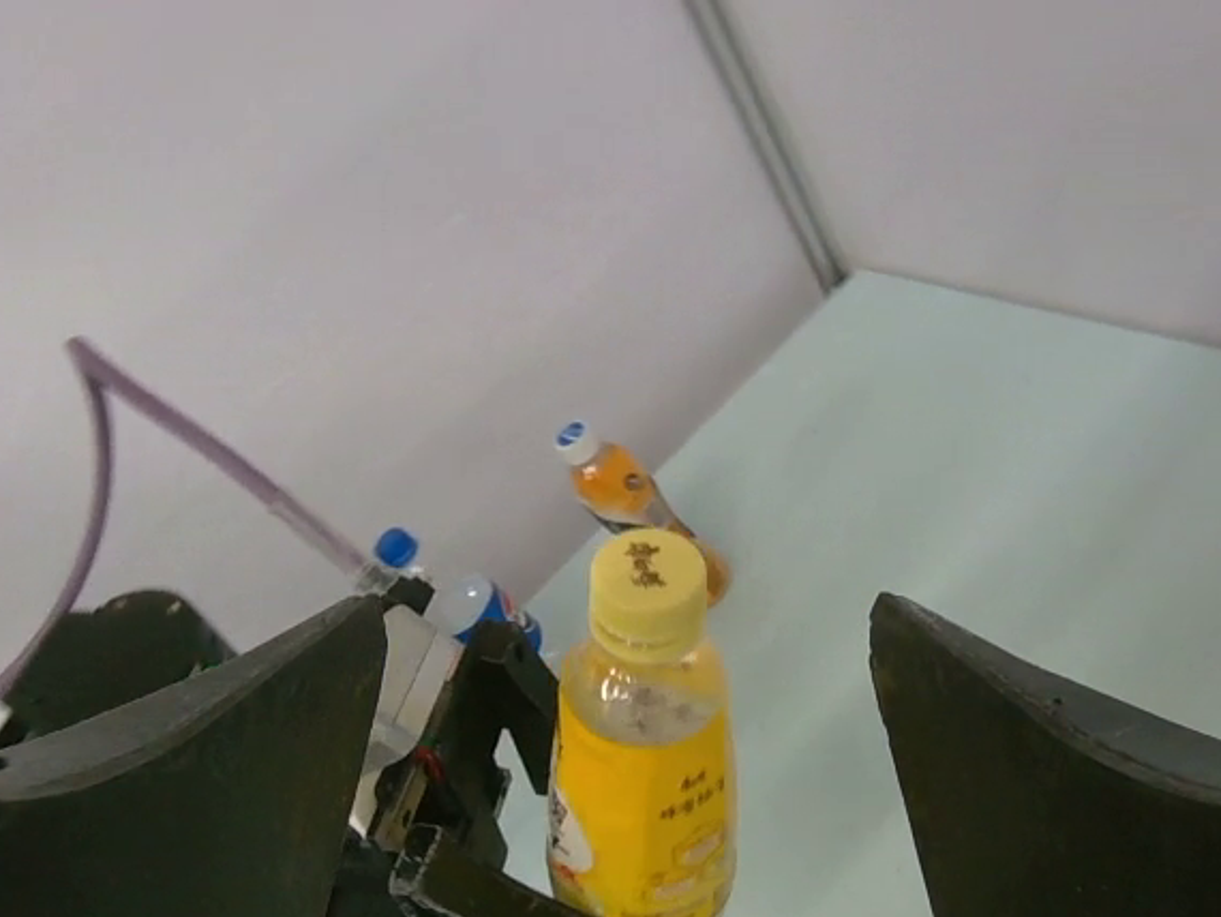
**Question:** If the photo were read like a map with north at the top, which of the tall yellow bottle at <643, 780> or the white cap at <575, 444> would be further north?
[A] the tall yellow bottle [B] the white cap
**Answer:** B

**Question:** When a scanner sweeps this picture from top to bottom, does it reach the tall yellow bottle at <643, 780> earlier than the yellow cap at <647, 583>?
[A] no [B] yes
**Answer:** A

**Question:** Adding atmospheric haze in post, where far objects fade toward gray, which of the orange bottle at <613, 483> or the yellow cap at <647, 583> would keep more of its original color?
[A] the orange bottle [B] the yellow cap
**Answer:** B

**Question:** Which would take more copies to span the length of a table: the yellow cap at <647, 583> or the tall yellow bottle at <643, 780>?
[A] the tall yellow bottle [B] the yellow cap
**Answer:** B

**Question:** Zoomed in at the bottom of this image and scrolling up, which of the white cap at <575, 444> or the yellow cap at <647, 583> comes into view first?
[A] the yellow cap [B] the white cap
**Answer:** A

